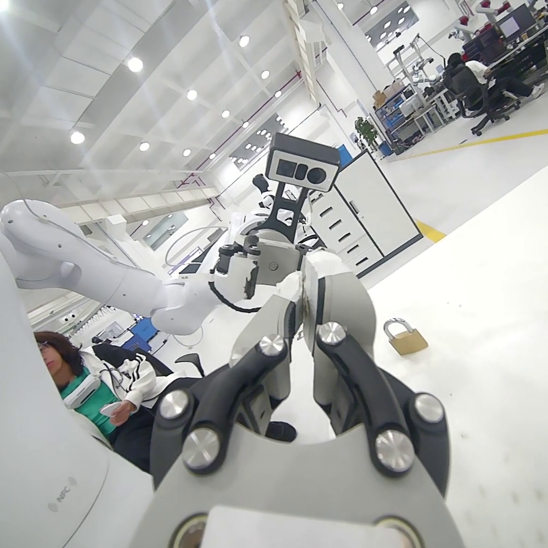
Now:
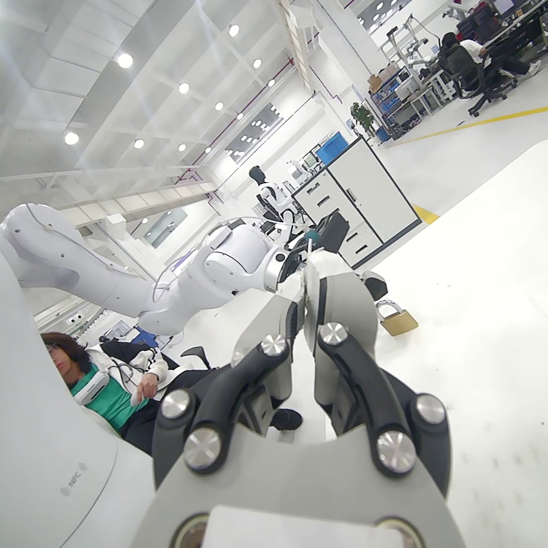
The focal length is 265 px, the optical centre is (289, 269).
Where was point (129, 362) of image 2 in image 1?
[117, 369]
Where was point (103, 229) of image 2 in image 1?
[103, 229]
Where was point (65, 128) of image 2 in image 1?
[72, 127]
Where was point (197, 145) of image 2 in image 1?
[202, 151]
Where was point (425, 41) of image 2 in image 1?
[430, 60]
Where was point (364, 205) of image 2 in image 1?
[366, 218]
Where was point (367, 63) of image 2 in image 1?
[373, 80]
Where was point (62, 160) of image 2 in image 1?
[67, 159]
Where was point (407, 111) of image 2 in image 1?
[410, 128]
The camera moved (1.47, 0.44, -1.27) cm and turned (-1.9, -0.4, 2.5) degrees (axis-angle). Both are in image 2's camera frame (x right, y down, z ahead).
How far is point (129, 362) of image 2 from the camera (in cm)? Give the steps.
Match in image 1: (117, 369)
Lens distortion: too large to triangulate
Depth by eye ≈ 148.5 cm
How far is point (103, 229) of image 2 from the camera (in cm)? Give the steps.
Match in image 1: (103, 229)
Lens distortion: too large to triangulate
Depth by eye ≈ 450.4 cm
